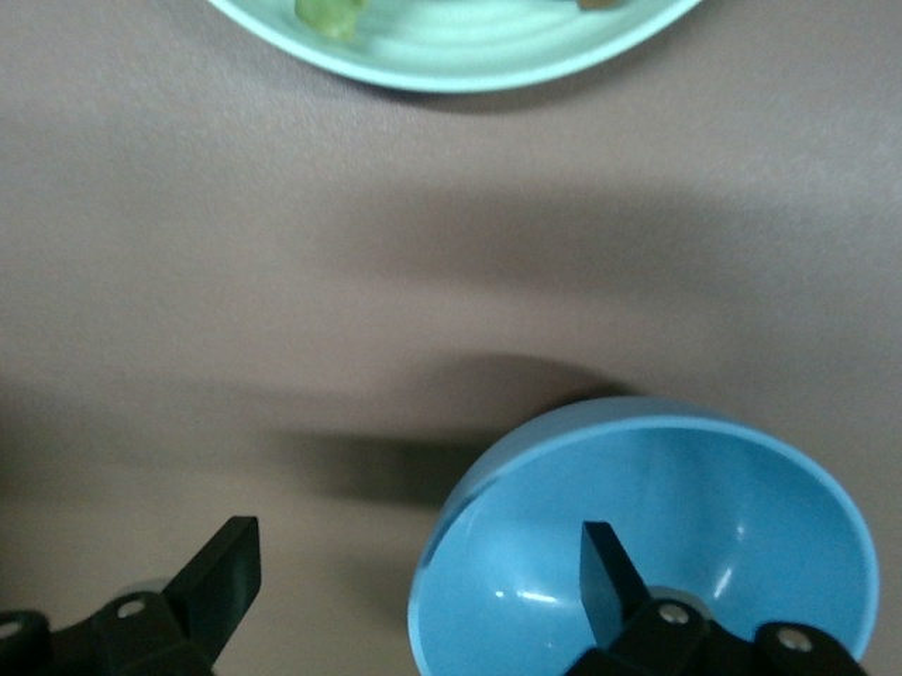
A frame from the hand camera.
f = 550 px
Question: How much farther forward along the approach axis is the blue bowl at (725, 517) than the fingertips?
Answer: 2.9 cm.

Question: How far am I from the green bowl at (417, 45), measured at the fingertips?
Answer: 14.6 cm.

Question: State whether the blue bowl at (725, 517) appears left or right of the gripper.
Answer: Right.

